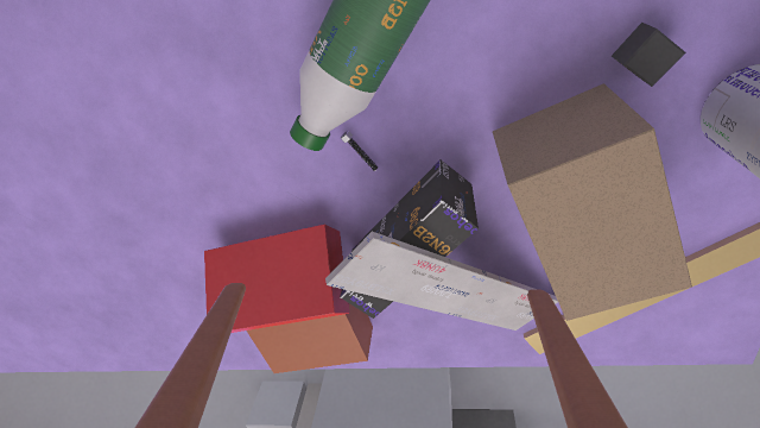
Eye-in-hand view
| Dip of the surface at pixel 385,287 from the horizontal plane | 25 deg |
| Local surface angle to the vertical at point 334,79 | 86 deg |
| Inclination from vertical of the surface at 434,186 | 0 deg |
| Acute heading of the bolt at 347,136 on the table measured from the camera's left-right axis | 49 deg |
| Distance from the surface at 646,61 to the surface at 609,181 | 9 cm |
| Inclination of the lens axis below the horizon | 57 deg |
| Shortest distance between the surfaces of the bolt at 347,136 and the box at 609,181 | 10 cm |
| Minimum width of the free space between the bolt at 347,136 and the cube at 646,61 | 20 cm |
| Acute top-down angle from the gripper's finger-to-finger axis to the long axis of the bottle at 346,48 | 60 deg |
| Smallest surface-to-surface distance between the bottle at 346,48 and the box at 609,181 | 10 cm |
